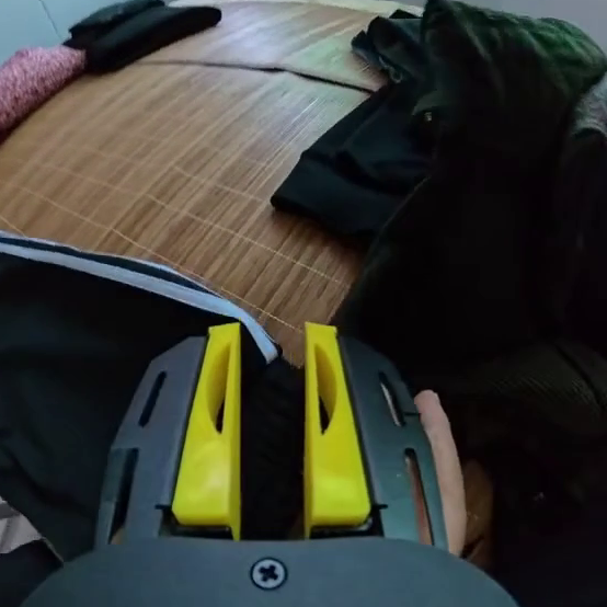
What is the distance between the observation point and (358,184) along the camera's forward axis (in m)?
0.358

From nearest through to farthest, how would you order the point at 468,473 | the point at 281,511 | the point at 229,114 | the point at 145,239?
1. the point at 281,511
2. the point at 468,473
3. the point at 145,239
4. the point at 229,114

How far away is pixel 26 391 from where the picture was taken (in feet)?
0.794

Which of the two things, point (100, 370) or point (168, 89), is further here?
point (168, 89)

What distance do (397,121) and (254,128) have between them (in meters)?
0.224

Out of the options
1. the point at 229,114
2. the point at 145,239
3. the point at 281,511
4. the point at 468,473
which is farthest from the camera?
the point at 229,114

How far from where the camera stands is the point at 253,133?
1.489 feet

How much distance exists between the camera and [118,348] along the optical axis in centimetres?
25.5

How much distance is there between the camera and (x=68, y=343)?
263 mm

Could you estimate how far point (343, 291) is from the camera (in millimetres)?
328

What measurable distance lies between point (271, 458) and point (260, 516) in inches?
1.58

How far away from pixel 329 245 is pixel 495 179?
0.193 meters

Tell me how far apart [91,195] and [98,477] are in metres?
0.435

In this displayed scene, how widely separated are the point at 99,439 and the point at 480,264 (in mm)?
360

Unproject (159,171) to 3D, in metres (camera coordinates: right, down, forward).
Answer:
(-0.219, -0.213, 0.426)

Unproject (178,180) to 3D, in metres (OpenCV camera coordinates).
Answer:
(-0.180, -0.187, 0.413)

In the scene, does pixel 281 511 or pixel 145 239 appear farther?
pixel 145 239

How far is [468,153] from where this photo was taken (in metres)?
0.212

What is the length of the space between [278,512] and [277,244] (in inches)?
10.87

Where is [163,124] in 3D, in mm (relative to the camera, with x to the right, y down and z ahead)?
(-252, -347, 492)

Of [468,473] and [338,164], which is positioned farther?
[338,164]

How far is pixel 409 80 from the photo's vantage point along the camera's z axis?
0.473 m

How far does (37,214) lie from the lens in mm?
414
